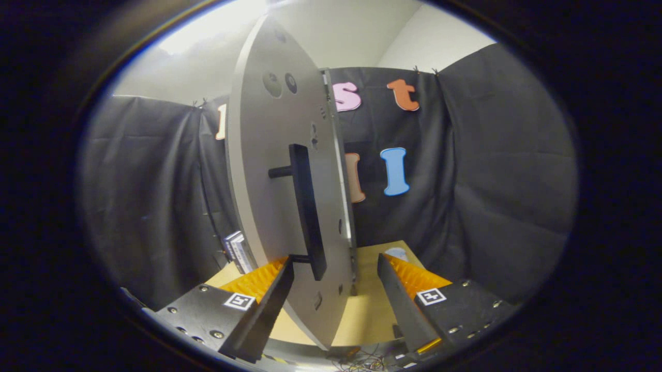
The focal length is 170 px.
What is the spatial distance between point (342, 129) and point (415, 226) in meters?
0.81

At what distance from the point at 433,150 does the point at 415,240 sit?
682 mm

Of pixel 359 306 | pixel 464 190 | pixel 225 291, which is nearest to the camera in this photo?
pixel 225 291

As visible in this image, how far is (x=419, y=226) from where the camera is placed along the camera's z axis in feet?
3.23

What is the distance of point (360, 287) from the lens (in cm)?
58.2

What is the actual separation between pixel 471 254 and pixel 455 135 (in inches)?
33.85

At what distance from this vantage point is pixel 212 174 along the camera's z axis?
0.93 meters

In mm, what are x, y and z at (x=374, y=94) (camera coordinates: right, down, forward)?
(247, -705, 869)

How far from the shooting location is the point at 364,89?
2.841 feet

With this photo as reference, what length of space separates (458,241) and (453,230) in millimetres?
95

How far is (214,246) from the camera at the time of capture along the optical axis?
968 mm

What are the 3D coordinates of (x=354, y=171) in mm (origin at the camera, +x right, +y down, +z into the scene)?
(113, -136, 946)

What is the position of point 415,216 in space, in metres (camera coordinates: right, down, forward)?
(0.508, 0.169, 0.970)

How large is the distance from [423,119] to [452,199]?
0.62 m

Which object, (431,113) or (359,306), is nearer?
(359,306)

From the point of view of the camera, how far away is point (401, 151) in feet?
3.01

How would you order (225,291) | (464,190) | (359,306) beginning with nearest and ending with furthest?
(225,291)
(359,306)
(464,190)

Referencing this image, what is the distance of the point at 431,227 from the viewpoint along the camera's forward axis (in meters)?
0.98

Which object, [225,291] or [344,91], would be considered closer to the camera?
[225,291]

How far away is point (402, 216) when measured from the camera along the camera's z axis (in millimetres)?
982

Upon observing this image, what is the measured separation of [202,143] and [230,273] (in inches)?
40.34

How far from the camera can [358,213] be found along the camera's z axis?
99.3 centimetres

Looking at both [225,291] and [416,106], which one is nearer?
[225,291]
